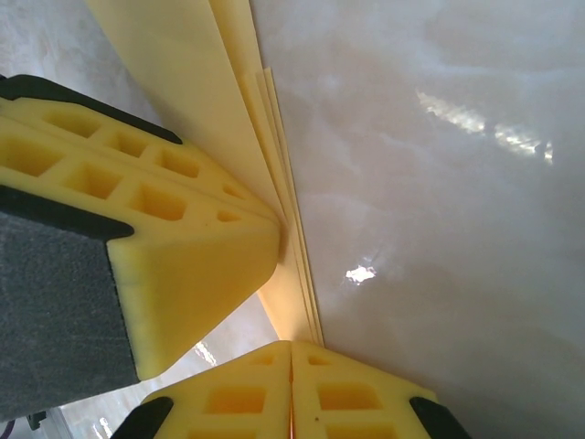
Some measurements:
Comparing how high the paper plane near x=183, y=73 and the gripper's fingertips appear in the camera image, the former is higher.
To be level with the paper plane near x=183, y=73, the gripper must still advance 3.6 cm.
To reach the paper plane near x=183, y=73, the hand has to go left.
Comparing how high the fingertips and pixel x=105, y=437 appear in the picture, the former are higher.
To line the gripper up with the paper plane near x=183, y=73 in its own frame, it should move 3.0 cm left and 6.7 cm up.
